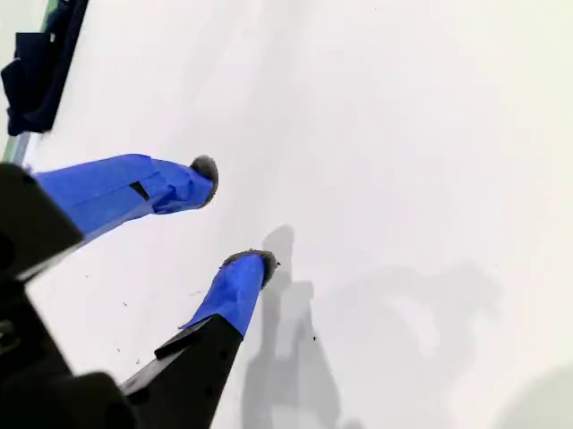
- Find out if pixel (408, 210) is farther than 7 centimetres from the camera
(A) No
(B) Yes
- B
- Is pixel (389, 231) at less than 30 centimetres from the camera?
(A) Yes
(B) No
- A
- Distance, pixel (505, 152) to pixel (530, 374)?
(A) 2.7 centimetres
(B) 6.0 centimetres
- B
- Tell me the distance from the viewpoint to pixel (478, 410).
(A) 3.7 centimetres
(B) 6.5 centimetres
(C) 19.2 centimetres
(D) 11.1 centimetres
- D
- Can you tell how far pixel (474, 311) is from the camera?
(A) 11.5 centimetres
(B) 45.8 centimetres
(C) 23.0 centimetres
(D) 5.8 centimetres
- A
